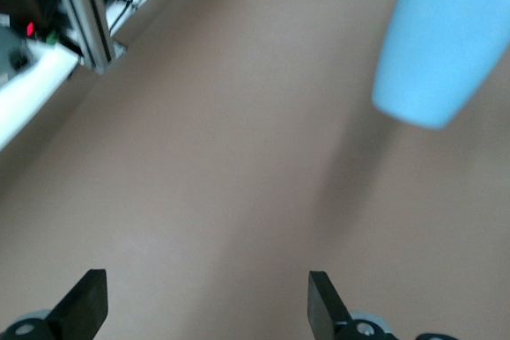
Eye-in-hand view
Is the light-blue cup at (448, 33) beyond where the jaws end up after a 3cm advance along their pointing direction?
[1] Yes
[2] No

[1]

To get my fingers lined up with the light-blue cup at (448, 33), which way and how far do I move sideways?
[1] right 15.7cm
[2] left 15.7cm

[1]

